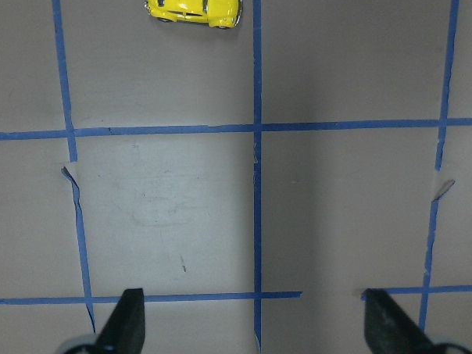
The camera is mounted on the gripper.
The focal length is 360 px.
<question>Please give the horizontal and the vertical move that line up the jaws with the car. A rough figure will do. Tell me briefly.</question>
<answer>Shift 7 cm to the left and 22 cm up.</answer>
